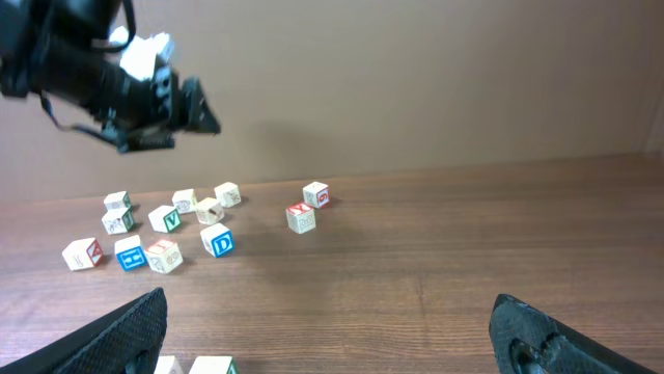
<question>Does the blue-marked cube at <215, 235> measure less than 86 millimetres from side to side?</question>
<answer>yes</answer>
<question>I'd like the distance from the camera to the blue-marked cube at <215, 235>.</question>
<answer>around 438 millimetres</answer>
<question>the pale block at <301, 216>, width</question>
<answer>around 38 millimetres</answer>
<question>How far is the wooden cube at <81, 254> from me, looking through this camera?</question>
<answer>around 441 millimetres</answer>
